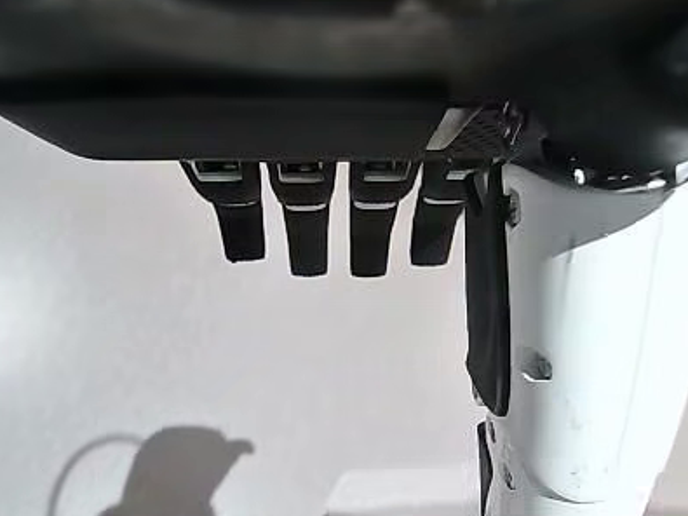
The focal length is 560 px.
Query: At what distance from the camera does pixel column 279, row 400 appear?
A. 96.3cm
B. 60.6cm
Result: B. 60.6cm
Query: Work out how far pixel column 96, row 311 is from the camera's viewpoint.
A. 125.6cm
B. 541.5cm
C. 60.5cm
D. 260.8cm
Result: C. 60.5cm
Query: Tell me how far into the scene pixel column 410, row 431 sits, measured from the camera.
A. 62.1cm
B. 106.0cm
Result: A. 62.1cm
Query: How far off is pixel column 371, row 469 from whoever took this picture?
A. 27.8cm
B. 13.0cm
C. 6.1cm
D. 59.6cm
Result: D. 59.6cm
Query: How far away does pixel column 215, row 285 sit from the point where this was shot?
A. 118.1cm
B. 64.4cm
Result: B. 64.4cm
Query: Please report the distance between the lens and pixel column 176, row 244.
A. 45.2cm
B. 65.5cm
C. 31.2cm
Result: B. 65.5cm
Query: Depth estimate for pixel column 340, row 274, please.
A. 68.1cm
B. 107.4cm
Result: A. 68.1cm
